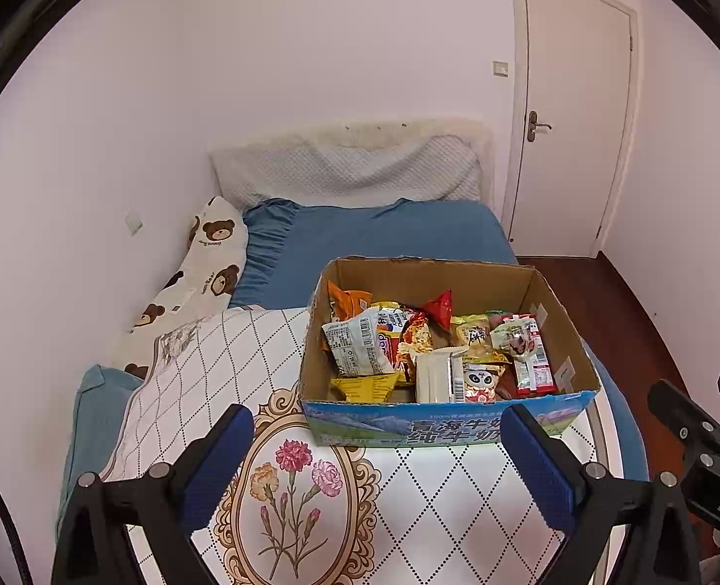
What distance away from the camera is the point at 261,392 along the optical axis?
1.264ft

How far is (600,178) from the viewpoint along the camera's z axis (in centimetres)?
139.3

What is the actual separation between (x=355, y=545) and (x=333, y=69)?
1.654 m

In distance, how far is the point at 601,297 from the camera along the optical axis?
1494 millimetres

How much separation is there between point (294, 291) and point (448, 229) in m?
0.720

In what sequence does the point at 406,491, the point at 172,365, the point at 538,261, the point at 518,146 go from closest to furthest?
1. the point at 406,491
2. the point at 172,365
3. the point at 518,146
4. the point at 538,261

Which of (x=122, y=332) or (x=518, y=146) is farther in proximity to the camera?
(x=518, y=146)

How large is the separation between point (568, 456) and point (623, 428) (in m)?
0.390

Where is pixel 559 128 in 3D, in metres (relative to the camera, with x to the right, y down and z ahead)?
(1.098, -0.957, 1.246)

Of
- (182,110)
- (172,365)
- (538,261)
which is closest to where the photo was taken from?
(172,365)

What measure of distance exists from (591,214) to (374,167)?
150.2 centimetres

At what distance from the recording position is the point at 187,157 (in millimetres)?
1226

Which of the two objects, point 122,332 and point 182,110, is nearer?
point 122,332

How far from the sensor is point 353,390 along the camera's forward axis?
32.4 cm

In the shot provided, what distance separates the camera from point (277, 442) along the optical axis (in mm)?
334

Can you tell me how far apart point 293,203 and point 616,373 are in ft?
6.294

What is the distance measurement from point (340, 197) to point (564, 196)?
4.537ft

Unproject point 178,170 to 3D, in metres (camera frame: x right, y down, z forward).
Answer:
(-0.860, -0.591, 1.166)

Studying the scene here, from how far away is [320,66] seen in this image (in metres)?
1.161

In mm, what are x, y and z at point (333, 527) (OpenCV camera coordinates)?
(-33, 256, 260)

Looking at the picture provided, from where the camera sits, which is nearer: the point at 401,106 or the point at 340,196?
the point at 401,106

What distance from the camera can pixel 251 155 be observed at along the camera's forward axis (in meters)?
1.418

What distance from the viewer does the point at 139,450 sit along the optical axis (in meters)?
0.336
